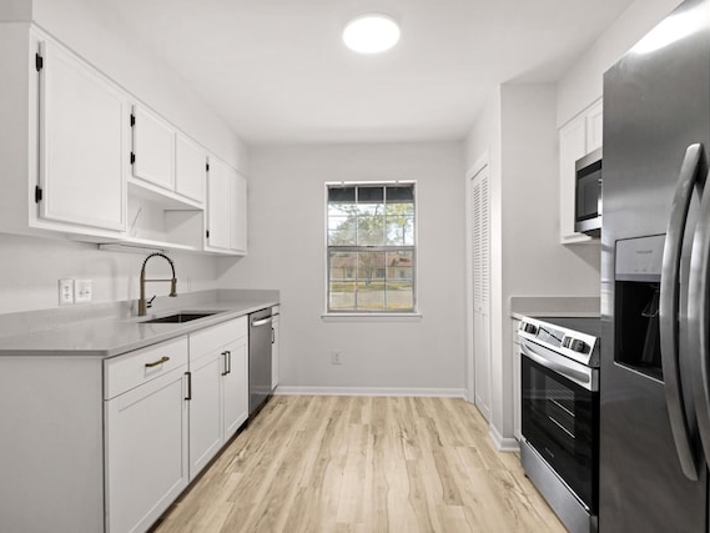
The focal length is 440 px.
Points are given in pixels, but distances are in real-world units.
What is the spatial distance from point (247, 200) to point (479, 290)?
2395 mm

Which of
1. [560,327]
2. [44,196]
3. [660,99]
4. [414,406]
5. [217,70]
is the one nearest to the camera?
[660,99]

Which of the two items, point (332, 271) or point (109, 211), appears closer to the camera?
point (109, 211)

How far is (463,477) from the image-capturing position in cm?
259

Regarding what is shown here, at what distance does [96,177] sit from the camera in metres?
2.05

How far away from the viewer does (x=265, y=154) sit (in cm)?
447

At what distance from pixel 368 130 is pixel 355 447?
2.65 meters

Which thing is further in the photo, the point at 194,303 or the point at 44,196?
the point at 194,303

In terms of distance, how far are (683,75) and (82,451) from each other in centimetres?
218

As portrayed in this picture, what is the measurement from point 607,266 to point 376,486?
1.84 meters

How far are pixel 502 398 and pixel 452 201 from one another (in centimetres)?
200

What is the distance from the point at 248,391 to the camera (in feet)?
11.2

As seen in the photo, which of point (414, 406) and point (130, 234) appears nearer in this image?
point (130, 234)

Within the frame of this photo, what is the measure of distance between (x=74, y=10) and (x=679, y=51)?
7.28 feet

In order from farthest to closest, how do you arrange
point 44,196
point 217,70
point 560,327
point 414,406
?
1. point 414,406
2. point 217,70
3. point 560,327
4. point 44,196

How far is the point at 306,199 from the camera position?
14.5 feet

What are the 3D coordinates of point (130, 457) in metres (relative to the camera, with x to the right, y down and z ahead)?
(-0.92, 0.78, 1.82)

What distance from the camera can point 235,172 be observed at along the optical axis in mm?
4029

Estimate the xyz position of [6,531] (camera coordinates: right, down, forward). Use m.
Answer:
(-1.30, 0.99, 1.65)

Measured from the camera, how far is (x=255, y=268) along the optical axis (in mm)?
4419

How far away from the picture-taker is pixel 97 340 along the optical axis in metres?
1.86

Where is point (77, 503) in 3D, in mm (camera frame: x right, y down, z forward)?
(-1042, 891, 1664)

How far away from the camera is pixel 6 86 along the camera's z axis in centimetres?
168
